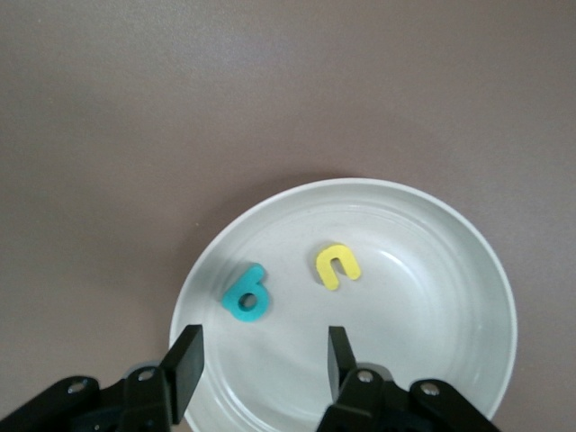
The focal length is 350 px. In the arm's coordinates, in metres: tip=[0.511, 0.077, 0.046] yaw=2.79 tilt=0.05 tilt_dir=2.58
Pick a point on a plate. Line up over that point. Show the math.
Plate: at (428, 312)
Going straight down, the gripper lands at: (267, 308)
Offset right in the picture ≈ 0.100 m
Offset up in the picture ≈ -0.007 m
Picture right, in the arm's axes = (cos(yaw), sin(yaw)) = (cos(2.79), sin(2.79)) = (-0.939, 0.344)
Picture up, in the arm's axes = (-sin(yaw), cos(yaw)) = (-0.344, -0.939)
Move = offset right × picture right + offset up × picture up = 0.100 × (-0.939, 0.344) + (-0.007) × (-0.344, -0.939) = (-0.091, 0.041) m
Goal = tip + move = (0.511, 0.077) + (-0.091, 0.041) = (0.420, 0.118) m
Length of the move = √((-0.091)² + 0.041²) = 0.100 m
Lined up before the move (within 0.02 m)? 0.100 ≥ 0.02, so no
